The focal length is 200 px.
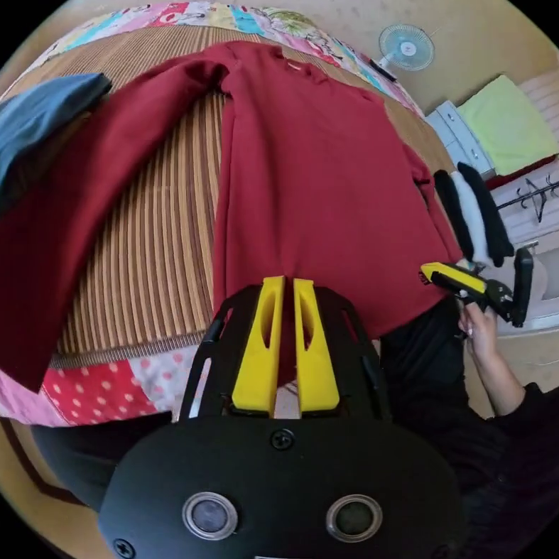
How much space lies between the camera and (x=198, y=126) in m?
0.210

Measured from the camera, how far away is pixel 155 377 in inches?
6.03

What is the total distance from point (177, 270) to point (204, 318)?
0.050 meters

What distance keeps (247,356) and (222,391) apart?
0.017 meters

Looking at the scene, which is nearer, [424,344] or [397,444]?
[397,444]

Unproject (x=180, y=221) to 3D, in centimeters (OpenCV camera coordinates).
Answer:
(-9.9, -5.7, 18.2)

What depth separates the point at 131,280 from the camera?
0.500 feet

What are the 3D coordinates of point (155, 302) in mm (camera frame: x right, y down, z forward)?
(-110, 20, 158)

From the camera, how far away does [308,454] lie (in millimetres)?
41

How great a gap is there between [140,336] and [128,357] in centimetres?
2.3

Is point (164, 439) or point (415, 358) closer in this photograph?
point (164, 439)

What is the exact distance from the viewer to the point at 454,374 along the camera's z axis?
13.24 inches

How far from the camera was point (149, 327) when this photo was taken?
0.498 ft

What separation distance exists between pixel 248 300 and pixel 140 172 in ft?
0.648

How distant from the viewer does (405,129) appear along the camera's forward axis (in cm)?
57.1

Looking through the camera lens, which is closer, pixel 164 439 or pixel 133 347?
pixel 164 439

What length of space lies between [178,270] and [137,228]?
61 millimetres

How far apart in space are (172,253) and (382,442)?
0.198 metres

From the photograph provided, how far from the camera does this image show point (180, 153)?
195 mm

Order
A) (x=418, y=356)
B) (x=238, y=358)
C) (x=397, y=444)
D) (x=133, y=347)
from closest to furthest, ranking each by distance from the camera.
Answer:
(x=397, y=444), (x=238, y=358), (x=133, y=347), (x=418, y=356)

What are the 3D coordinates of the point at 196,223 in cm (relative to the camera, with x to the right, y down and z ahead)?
(-8.4, -5.6, 18.8)

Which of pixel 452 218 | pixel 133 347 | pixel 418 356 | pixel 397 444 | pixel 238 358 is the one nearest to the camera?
pixel 397 444

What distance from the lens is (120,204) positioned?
159 millimetres
